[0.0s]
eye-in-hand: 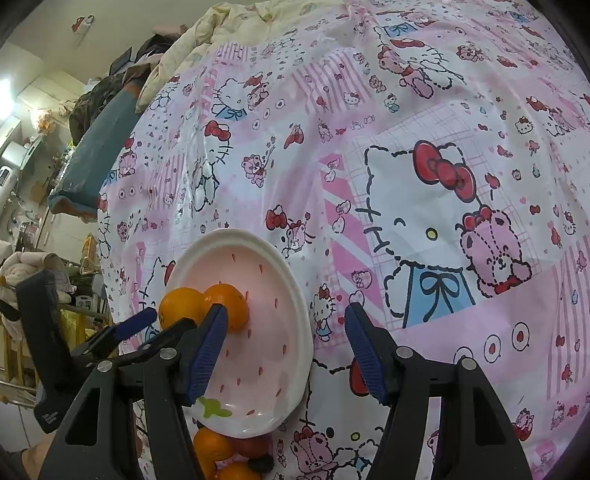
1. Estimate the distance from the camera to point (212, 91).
32.2 cm
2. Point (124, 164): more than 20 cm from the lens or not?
Yes
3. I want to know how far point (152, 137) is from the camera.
38.8 cm
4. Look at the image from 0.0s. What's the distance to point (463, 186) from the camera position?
13.4 cm
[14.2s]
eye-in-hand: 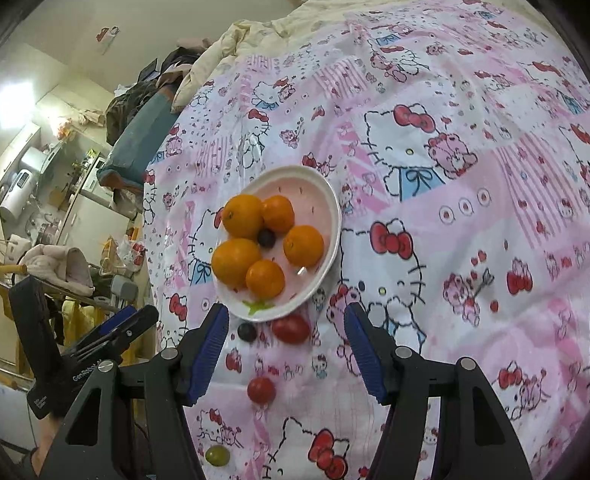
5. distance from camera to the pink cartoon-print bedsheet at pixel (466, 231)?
16.6 cm
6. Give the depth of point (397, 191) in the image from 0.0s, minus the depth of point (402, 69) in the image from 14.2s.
-8.5 cm
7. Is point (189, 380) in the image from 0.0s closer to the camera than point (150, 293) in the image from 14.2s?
Yes
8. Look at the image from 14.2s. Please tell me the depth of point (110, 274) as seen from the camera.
160.4 cm
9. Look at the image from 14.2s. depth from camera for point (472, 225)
16.4 cm
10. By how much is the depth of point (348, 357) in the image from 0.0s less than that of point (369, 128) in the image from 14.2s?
11.5 cm
